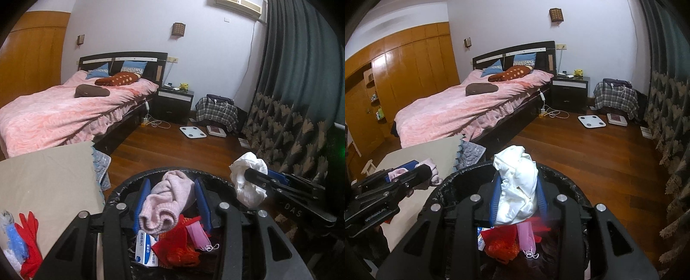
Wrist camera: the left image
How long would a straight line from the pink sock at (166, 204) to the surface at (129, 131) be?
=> about 1.42 m
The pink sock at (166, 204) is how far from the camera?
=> about 0.09 m
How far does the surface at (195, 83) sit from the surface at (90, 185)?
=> about 2.01 m
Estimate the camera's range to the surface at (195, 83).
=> about 1.87 m
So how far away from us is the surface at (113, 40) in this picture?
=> about 1.62 m
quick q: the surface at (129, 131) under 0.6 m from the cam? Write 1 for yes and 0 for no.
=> 0
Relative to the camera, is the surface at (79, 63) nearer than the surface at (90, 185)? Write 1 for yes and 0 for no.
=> 0
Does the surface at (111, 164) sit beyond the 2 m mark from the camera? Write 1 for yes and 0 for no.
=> 0
